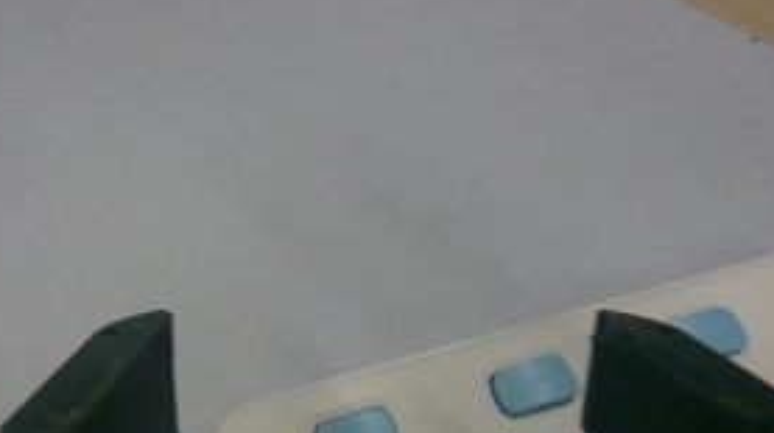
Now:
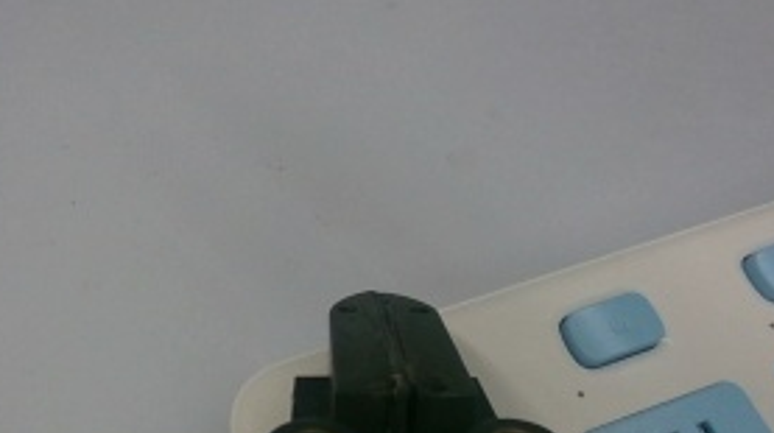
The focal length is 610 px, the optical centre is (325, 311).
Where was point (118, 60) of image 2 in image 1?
[159, 132]
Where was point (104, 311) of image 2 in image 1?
hidden
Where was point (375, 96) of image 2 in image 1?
[372, 166]
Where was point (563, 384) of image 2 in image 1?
[486, 428]
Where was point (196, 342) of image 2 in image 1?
[205, 377]
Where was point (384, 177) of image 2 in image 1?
[373, 239]
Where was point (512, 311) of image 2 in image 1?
[451, 366]
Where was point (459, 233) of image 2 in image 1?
[434, 290]
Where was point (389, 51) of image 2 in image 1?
[388, 125]
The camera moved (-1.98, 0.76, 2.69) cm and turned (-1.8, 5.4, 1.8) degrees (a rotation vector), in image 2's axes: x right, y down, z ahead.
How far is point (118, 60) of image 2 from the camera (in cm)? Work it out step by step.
In image 1: (159, 132)
Lens distortion: small
Corrected for the turn = (159, 132) rotated by (1.8, -5.4, -1.8) degrees = (87, 111)
Disparity in y = 111 - 60 = 51 px
Pixels from centre = 111 - 311 = -200 px
Depth = (focal length * move down - pixels from centre * move ahead) / disparity = (610 * 0.76 - (-200) * 2.69) / 51 = (463.6 - (-538)) / 51 = 1001.6 / 51 = 19.6 cm
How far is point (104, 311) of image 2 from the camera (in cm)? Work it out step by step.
In image 1: hidden, so can't triangulate
Depth ≈ 15.0 cm
